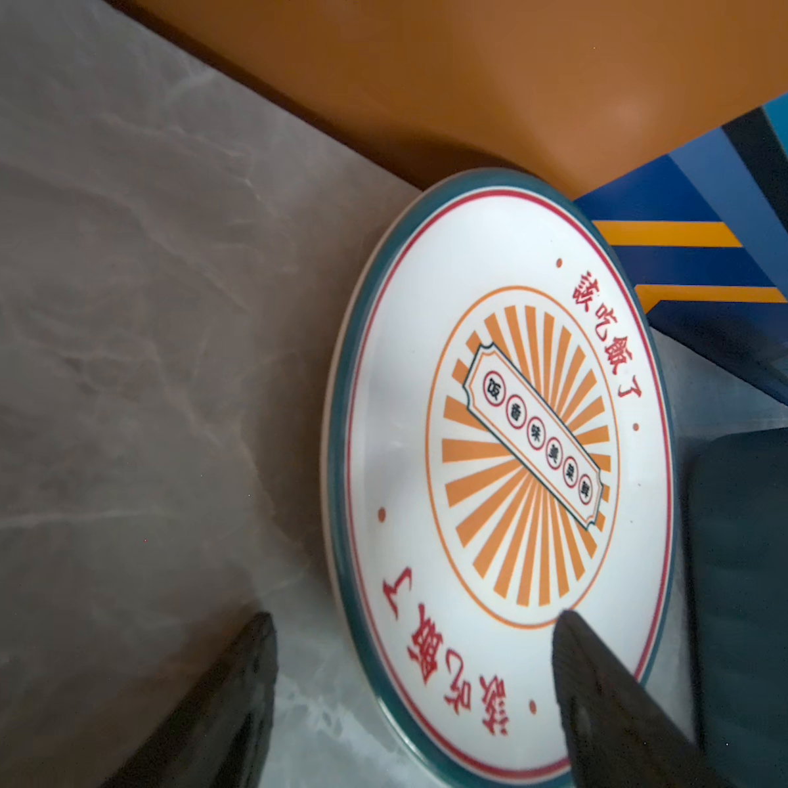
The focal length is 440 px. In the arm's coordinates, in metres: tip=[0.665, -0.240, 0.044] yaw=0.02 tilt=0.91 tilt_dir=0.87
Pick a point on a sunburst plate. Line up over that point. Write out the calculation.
Sunburst plate: at (498, 463)
Going straight down, the gripper lands at: (389, 631)
Error right in the image ≈ 0.052 m
Error up in the image ≈ 0.035 m
Image right, in the arm's axes = (cos(yaw), sin(yaw)) = (cos(0.02), sin(0.02)) = (1.000, 0.020)
Image up, in the arm's axes = (-sin(yaw), cos(yaw)) = (-0.020, 1.000)
Move = error right * image right + error up * image up = 0.052 * (1.000, 0.020) + 0.035 * (-0.020, 1.000) = (0.051, 0.036) m
New position = tip + move = (0.665, -0.240) + (0.051, 0.036) = (0.716, -0.204) m
Distance to move = sqrt(0.051^2 + 0.036^2) = 0.062 m
Lined up to begin with (within 0.02 m)? 0.062 >= 0.02, so no
